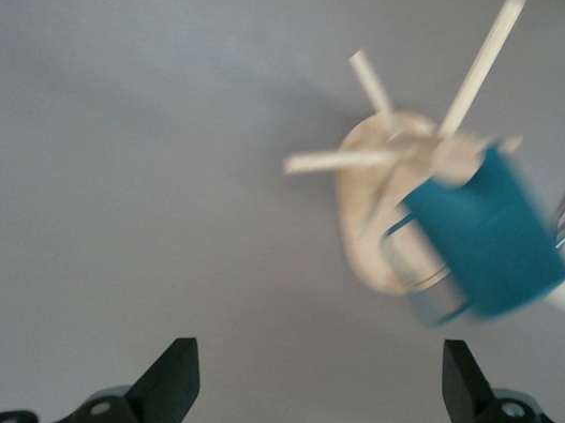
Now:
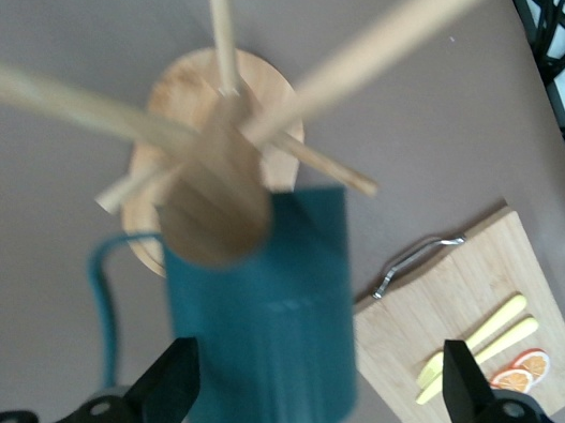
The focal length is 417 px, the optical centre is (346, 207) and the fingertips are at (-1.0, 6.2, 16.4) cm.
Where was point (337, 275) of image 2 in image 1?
[516, 194]
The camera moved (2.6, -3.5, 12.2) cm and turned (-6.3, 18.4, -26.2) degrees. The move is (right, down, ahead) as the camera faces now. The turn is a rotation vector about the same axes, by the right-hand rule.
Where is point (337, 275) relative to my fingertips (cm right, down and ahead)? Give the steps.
Same point in image 1: (516, 194)
Lens distortion: small
Corrected for the turn = (516, 194) rotated by (6.3, -18.4, 26.2) degrees = (377, 194)
Parallax in y = 194 - 275 = -81 px
Pixels from centre = 194 - 207 = -13 px
Depth = (focal length * move down - pixels from centre * move ahead) / parallax = (417 * (-3.5) - (-13) * 12.2) / (-81) = (-1459.5 - (-158.6)) / (-81) = -1300.9 / (-81) = 16.1 cm
Right of the camera = (x - centre x) * depth / focal length = (337 - 346) * 16.1 / 417 = -0.3 cm
Down from the camera = (y - centre y) * depth / focal length = (275 - 207) * 16.1 / 417 = 2.6 cm
From the fingertips = (right, down, depth) - fingertips = (-0.3, 2.6, 16.1) - (-1.0, 6.2, 16.4) = (0.7, -3.6, -0.3) cm
Would the fingertips close on that exact spot? no
